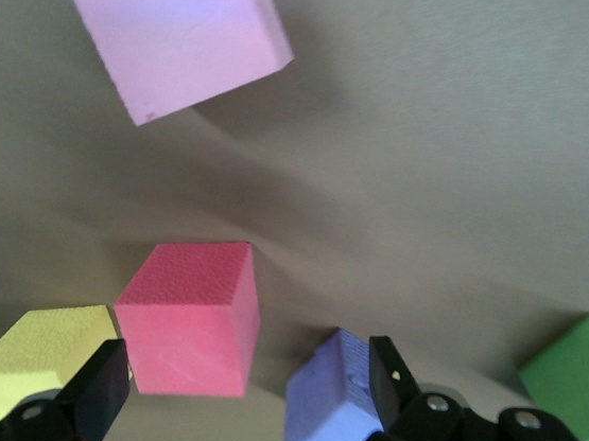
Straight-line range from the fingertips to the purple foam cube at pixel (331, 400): 87mm.
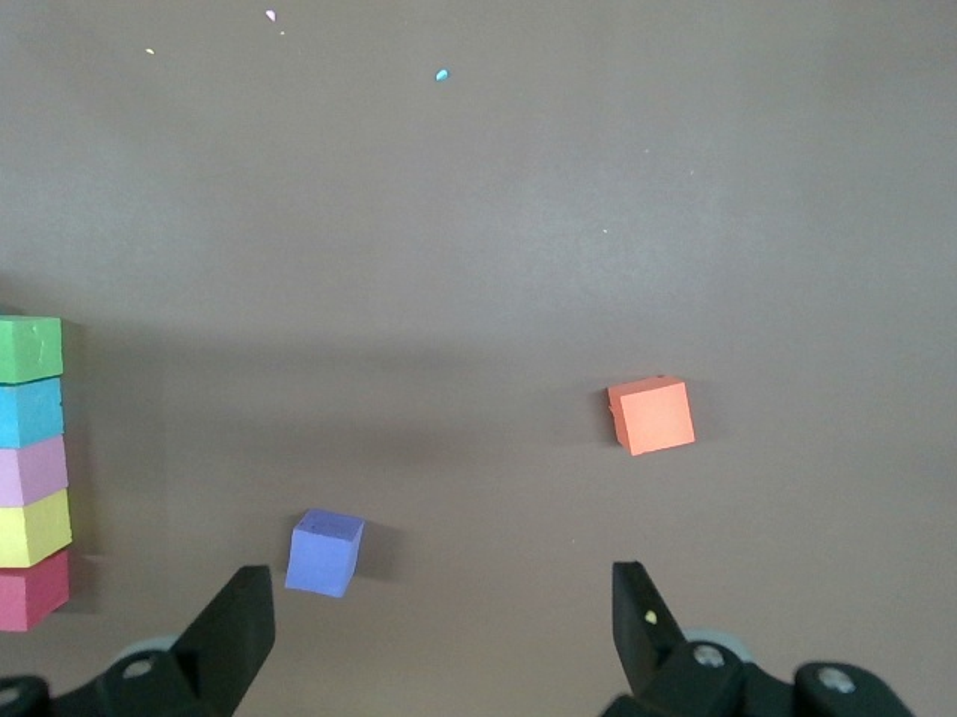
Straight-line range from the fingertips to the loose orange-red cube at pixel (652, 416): 413mm.
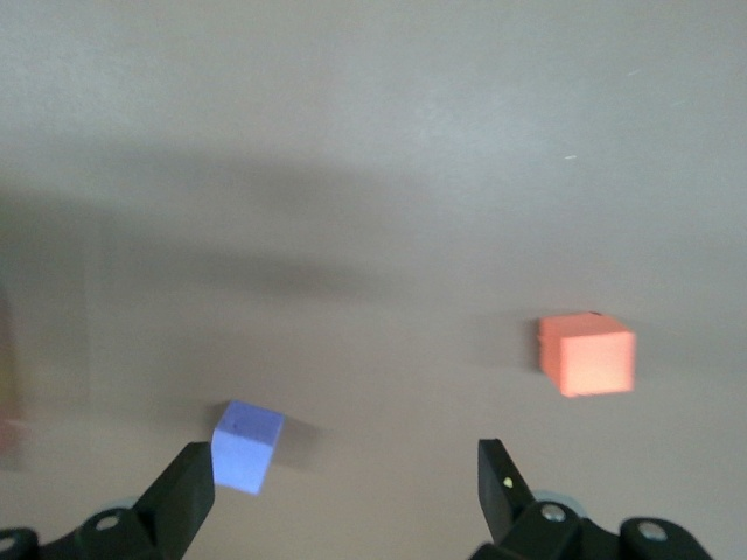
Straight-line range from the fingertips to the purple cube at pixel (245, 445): 319mm.
